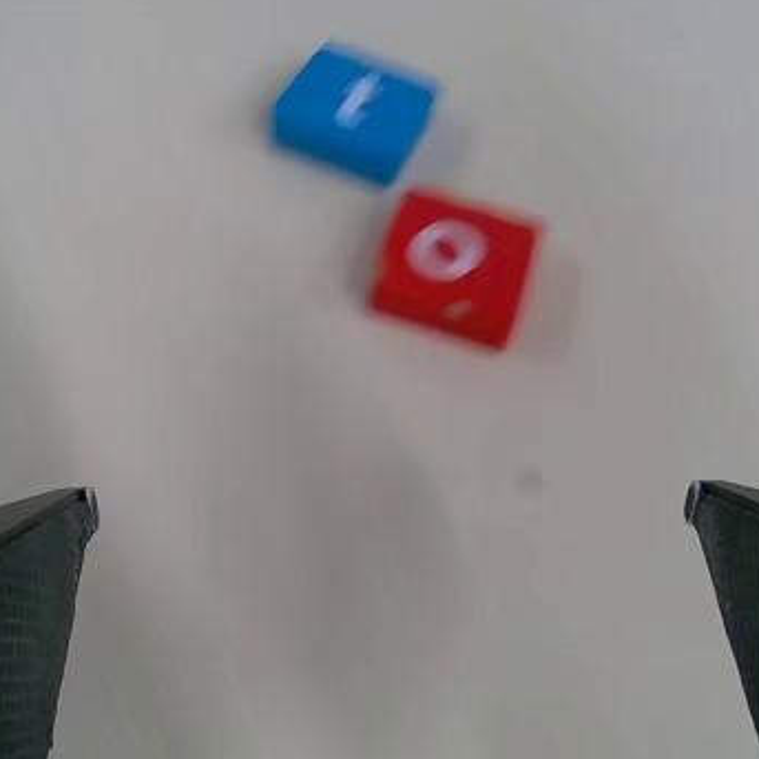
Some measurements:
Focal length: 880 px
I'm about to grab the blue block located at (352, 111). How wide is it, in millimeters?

33 millimeters.

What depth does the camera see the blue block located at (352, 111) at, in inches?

7.9 inches.

